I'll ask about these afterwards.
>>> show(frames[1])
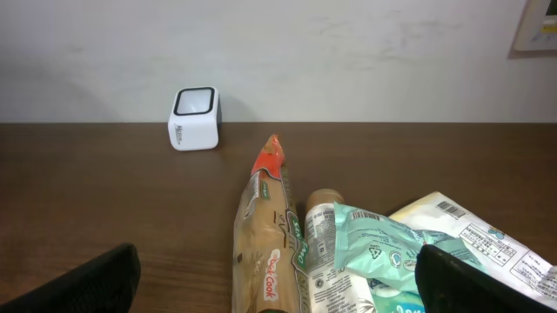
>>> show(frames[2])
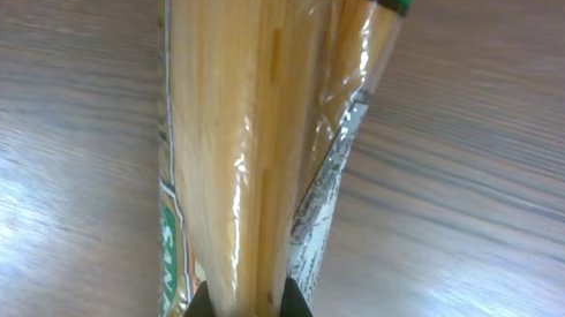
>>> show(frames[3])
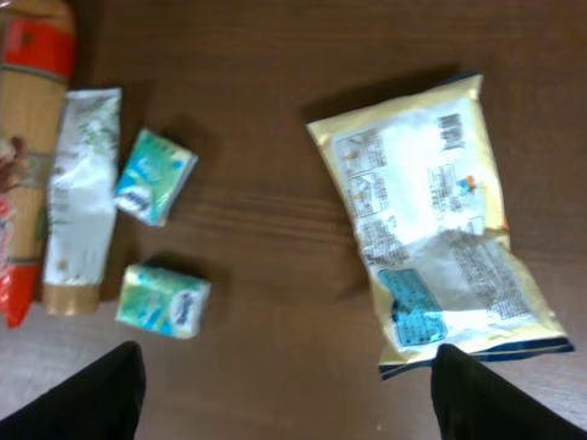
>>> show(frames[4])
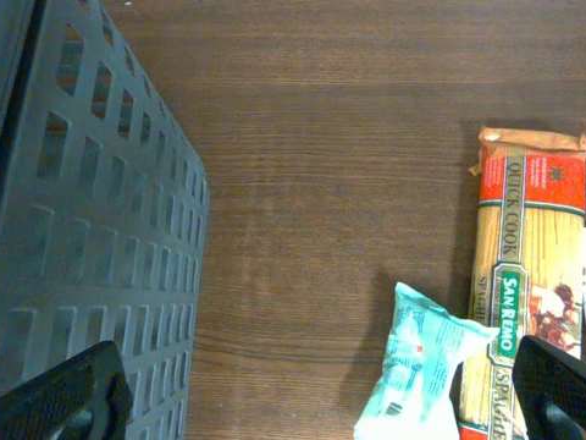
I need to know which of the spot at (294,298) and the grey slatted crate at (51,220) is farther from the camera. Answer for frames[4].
spot at (294,298)
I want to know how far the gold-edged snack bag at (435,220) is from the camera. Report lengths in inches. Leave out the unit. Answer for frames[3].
12.1
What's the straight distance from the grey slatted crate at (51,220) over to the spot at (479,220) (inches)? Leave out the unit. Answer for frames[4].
12.4
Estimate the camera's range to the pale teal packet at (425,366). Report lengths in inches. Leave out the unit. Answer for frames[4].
11.8
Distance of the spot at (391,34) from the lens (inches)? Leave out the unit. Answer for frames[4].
16.0
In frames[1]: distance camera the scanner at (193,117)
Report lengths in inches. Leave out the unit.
20.4
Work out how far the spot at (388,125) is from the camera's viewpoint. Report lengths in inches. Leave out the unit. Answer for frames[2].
6.7
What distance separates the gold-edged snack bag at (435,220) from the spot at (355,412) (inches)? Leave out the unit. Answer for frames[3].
7.3
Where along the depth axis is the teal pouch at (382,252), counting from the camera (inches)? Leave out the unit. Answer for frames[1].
8.7
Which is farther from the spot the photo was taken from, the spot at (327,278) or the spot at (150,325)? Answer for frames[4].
spot at (327,278)
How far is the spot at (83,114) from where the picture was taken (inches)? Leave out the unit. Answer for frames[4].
6.9
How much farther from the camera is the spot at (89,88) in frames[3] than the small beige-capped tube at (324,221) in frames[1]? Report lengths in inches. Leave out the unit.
4.5
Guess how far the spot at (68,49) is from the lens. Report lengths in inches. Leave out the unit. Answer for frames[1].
24.4
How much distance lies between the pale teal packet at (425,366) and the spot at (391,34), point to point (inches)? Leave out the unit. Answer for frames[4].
12.8
